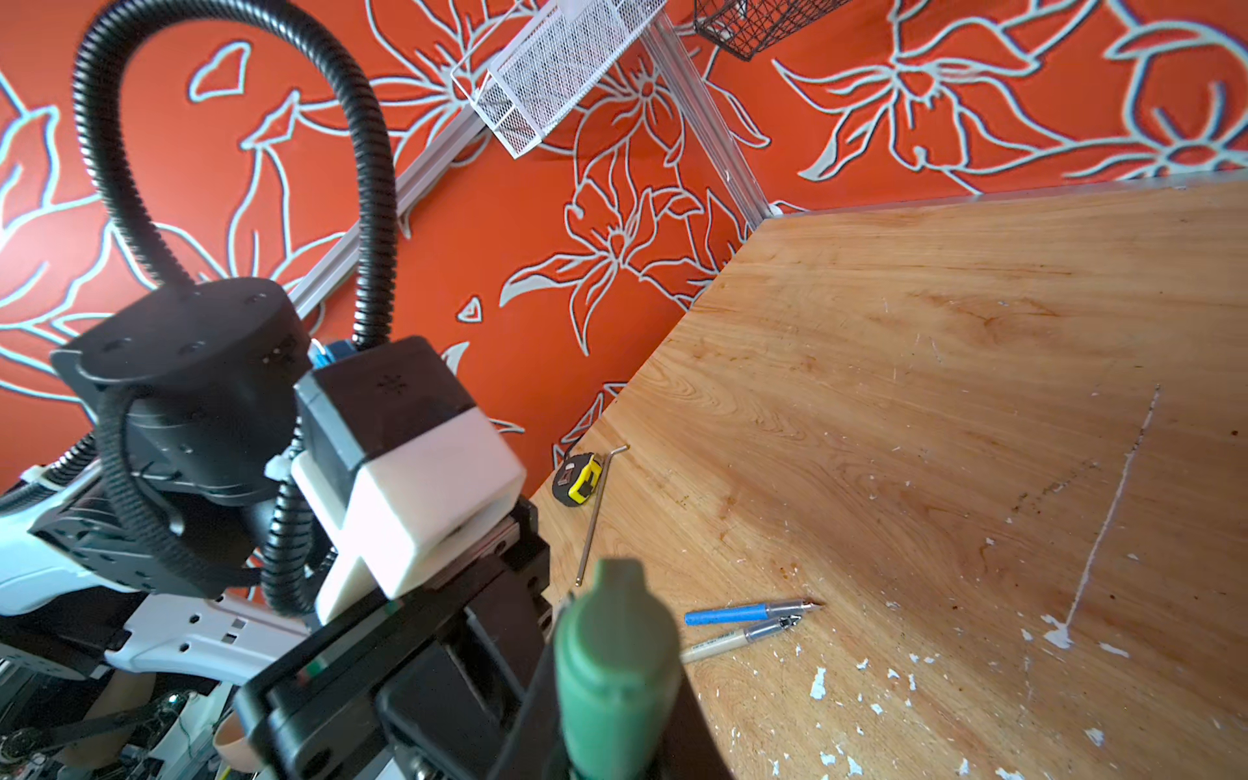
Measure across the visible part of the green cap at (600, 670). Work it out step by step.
True size ≈ 2.0 cm
Opposite edges: (555, 673), (682, 665)
Apparent size = sqrt((682 - 555)^2 + (673 - 665)^2) = 127 px
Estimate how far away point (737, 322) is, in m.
0.645
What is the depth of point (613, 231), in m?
0.729
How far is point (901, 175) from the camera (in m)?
0.567
